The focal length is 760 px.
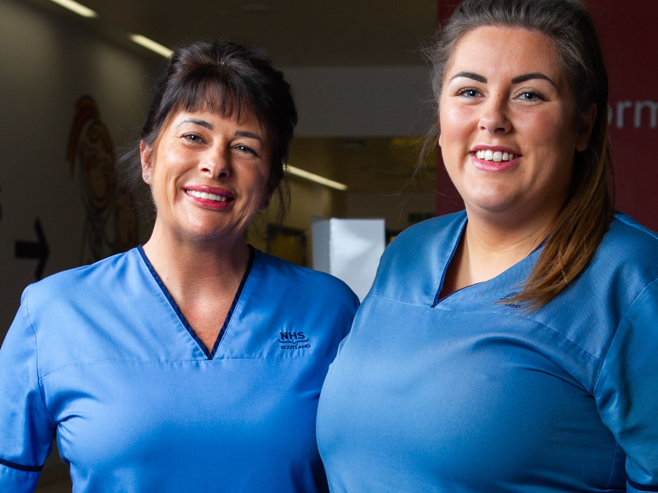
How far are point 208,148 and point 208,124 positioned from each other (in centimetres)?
4

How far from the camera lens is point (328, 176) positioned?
1255cm

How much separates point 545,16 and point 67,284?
0.98 metres

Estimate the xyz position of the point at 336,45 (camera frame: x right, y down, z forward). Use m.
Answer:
(0.06, -1.80, 6.76)

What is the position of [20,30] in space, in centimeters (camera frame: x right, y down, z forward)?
(-211, -148, 524)

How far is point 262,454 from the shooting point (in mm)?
1315

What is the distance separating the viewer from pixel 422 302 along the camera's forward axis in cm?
124

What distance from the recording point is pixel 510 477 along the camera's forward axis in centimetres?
100

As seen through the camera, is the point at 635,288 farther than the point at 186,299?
No

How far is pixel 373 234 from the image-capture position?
2.91m

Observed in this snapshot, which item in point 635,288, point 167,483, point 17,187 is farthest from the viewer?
point 17,187

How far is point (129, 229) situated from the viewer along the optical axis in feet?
22.2

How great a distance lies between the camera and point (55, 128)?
5619mm

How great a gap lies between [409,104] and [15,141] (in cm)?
383

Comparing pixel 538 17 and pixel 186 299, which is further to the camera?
pixel 186 299

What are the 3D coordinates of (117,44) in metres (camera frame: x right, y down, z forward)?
(-1.84, -1.76, 6.64)

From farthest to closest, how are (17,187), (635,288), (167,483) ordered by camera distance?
(17,187), (167,483), (635,288)

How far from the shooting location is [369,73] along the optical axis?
762 cm

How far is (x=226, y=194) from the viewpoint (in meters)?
1.40

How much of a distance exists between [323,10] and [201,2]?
908 millimetres

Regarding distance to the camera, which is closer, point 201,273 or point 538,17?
point 538,17

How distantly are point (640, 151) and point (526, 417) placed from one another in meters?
3.39

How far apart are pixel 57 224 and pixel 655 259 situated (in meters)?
5.23
